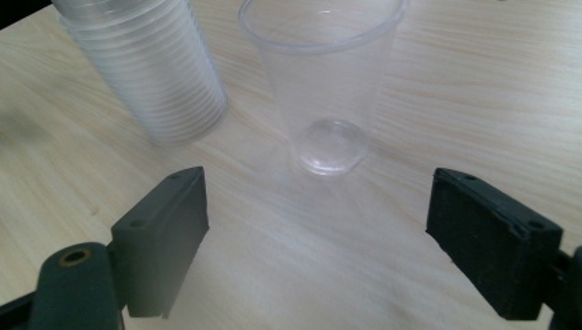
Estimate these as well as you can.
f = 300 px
- Which is more close to camera, the spot at pixel (367, 43) or the spot at pixel (301, 215)?
- the spot at pixel (367, 43)
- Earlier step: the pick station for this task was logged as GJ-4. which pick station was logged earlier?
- The pick station was logged as GJ-4.
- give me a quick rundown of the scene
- A single clear cup stands on a light wood-grain surface, with a stack of similar cups to its left. Two dark gripper fingers come in from the lower left and lower right, open with nothing between them.
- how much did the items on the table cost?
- Can't tell the price from a photo.
- The single cup near (327, 76) — depth?
- 11.8 cm
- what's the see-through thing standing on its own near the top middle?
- It's a clear, disposable-looking cup standing upright.
